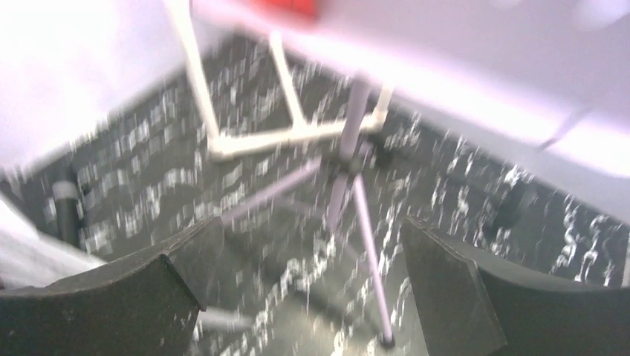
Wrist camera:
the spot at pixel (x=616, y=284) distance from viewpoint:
61 cm
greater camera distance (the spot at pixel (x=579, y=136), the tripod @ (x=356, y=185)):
The tripod @ (x=356, y=185)
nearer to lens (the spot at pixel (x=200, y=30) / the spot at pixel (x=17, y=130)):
The spot at pixel (x=17, y=130)
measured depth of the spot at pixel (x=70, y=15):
64 cm
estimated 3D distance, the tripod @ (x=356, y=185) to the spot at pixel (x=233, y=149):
37 cm
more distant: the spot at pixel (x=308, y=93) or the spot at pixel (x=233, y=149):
The spot at pixel (x=308, y=93)
